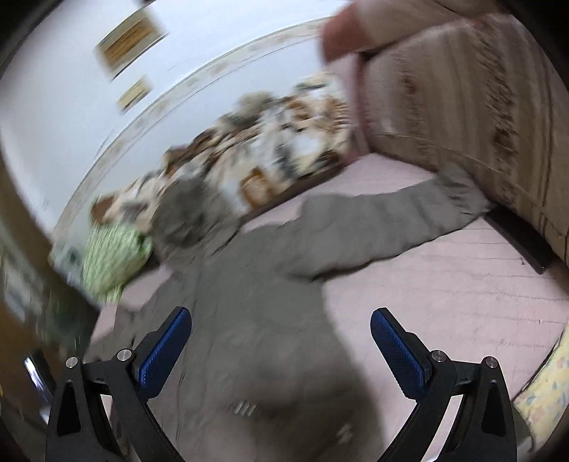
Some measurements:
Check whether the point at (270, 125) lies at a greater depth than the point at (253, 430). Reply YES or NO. YES
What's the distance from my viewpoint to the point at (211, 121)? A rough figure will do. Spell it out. eight hundred three millimetres
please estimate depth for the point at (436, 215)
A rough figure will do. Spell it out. three hundred twelve millimetres
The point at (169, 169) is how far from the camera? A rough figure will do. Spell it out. seven hundred seventy millimetres
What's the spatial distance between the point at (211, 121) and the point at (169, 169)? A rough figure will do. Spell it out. two hundred seventy-four millimetres
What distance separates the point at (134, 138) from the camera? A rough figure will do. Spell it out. seven hundred sixty-four millimetres
